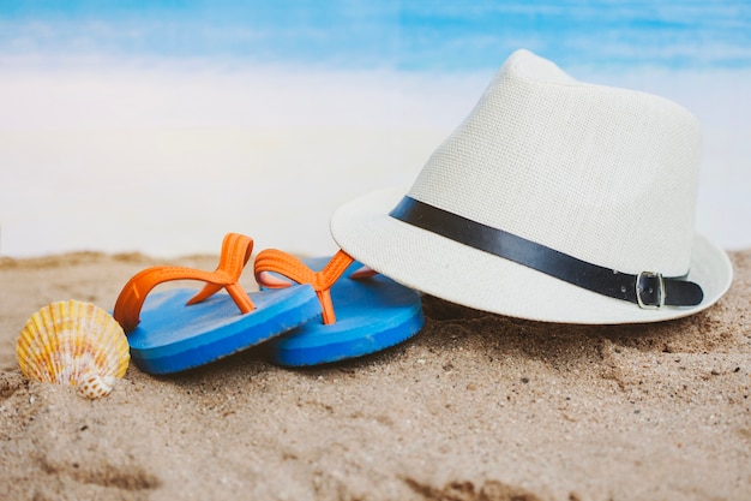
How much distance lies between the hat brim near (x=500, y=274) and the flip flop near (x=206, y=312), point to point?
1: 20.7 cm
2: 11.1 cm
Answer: 1
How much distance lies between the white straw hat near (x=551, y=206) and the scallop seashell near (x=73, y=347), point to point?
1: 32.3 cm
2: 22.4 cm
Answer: 1
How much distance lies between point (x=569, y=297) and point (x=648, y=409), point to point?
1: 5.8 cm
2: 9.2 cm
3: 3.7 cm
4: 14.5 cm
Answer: 2
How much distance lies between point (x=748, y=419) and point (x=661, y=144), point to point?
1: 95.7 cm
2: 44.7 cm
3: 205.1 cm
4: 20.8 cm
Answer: 4
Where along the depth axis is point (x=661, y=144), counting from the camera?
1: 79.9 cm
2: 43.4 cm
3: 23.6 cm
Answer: 1
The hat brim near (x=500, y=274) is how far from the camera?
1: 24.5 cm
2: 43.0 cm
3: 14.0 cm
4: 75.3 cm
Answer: 4
